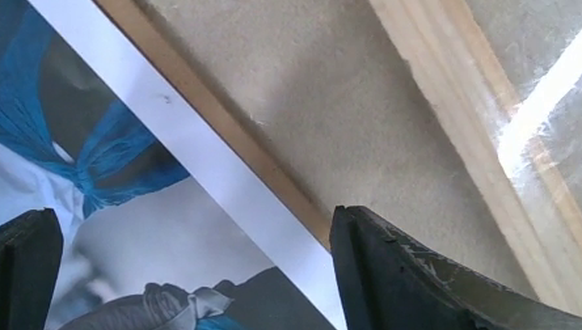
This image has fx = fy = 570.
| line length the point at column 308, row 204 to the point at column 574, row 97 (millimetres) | 78 |
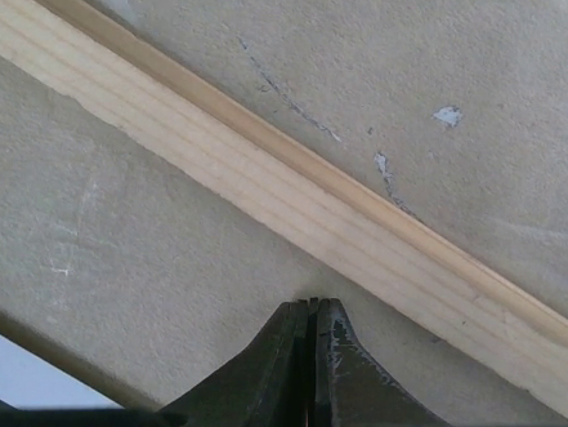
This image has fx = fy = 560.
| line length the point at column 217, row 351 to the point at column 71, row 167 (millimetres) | 62 |
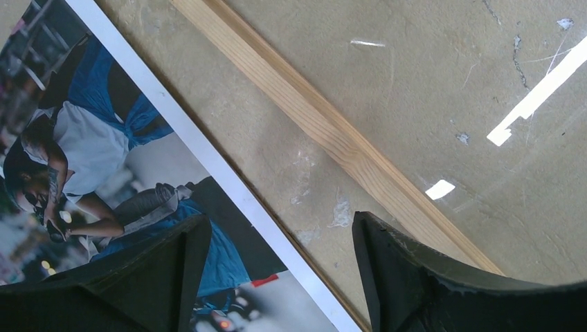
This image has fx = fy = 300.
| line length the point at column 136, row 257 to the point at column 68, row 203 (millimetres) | 213 |
